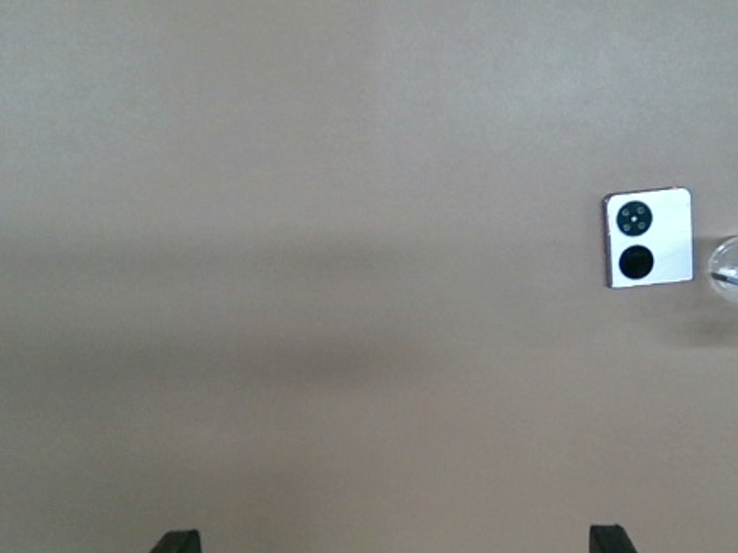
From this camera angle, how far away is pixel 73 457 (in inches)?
27.17

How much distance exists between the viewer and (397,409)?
0.636 metres

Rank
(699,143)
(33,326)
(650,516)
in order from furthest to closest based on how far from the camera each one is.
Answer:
(33,326), (650,516), (699,143)

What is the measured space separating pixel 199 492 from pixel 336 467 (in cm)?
14.5

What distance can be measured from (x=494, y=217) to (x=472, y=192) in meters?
0.031

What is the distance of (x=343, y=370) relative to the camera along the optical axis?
25.07 inches

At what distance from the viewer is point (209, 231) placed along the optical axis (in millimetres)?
630

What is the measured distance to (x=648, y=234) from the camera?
569mm

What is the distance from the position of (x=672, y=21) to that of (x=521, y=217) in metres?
0.210

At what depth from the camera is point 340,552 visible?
673 millimetres

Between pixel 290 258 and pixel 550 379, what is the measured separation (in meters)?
0.270

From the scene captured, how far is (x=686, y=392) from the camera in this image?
596 millimetres

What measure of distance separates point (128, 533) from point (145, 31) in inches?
19.46

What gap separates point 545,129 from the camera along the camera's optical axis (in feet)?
1.877

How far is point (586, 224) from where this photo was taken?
58.2 centimetres

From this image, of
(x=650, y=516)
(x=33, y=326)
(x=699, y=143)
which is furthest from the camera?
(x=33, y=326)

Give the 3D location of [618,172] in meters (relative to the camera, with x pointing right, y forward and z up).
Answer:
(0.223, 0.570, 0.094)

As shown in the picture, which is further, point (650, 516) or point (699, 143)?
point (650, 516)

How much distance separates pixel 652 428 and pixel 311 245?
37.1 centimetres

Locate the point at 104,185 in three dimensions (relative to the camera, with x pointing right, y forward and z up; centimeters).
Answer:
(-24.2, 63.6, 8.3)

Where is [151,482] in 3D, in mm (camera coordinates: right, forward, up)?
(-219, 684, -210)

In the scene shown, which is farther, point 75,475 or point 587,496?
point 75,475

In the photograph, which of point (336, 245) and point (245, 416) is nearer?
point (336, 245)
